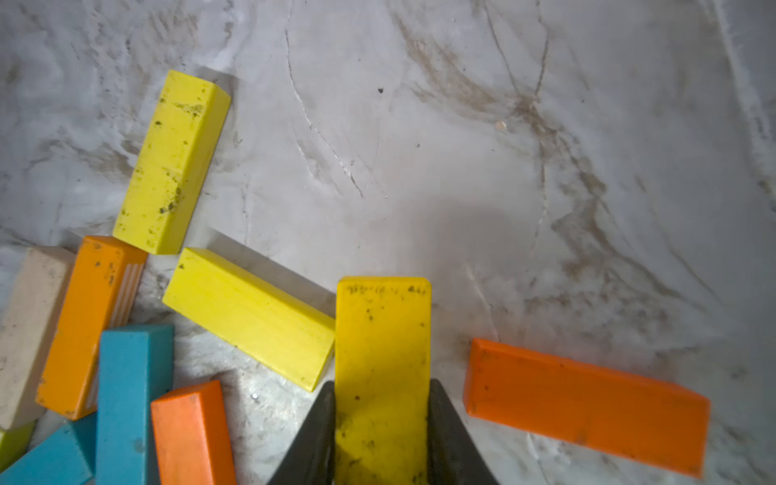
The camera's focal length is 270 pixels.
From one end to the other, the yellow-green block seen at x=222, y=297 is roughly 8.8 centimetres.
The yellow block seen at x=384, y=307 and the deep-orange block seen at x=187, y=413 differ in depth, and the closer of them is the yellow block.
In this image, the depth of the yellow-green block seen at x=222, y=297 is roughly 13.3 centimetres.
